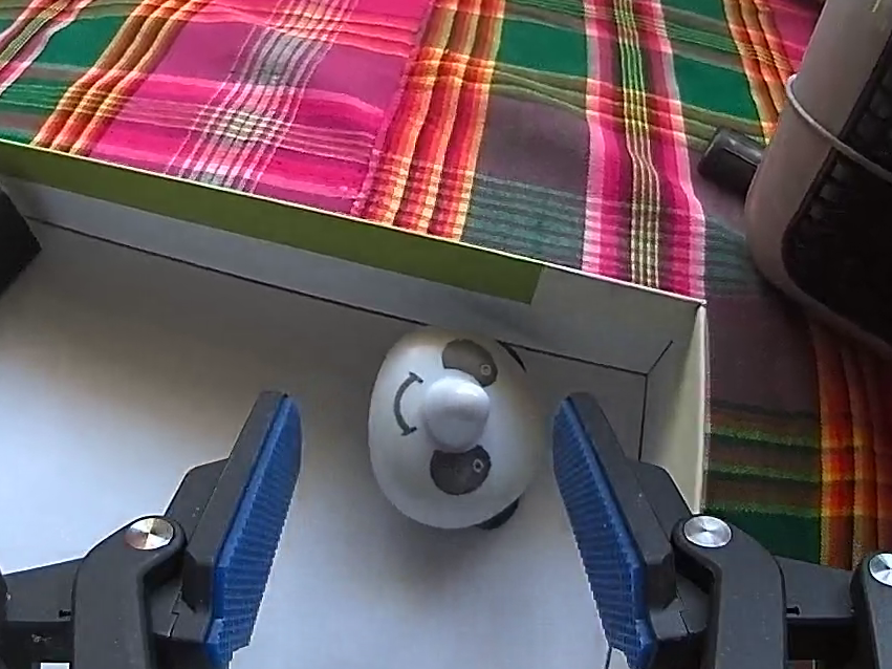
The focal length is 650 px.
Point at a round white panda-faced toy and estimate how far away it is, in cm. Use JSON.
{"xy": [452, 415], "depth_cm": 12.3}
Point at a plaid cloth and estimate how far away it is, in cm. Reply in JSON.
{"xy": [492, 65], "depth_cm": 23.6}
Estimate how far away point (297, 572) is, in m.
0.12
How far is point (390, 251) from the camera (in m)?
0.14
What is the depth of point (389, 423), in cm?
12.6
